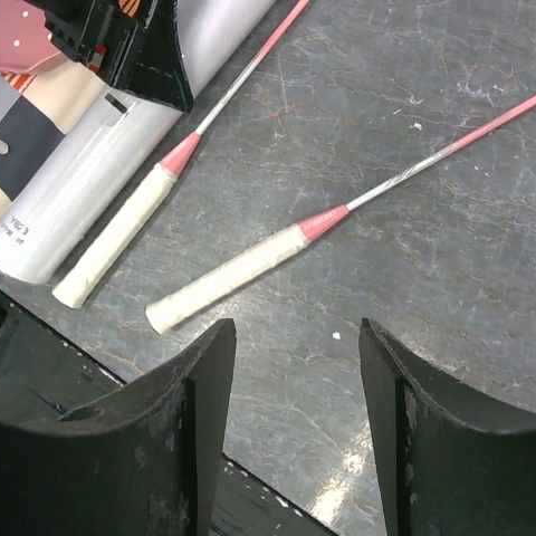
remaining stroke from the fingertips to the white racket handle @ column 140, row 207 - 233 mm
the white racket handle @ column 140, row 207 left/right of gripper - left
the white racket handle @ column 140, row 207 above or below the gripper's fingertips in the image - above
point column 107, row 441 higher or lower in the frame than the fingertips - lower
